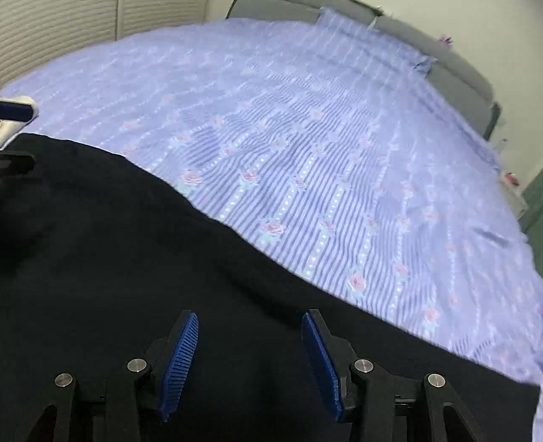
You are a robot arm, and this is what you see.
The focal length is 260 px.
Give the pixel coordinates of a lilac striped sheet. (330, 174)
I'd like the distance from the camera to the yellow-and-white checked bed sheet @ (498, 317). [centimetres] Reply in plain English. I can't tell, because I don't see any yellow-and-white checked bed sheet.
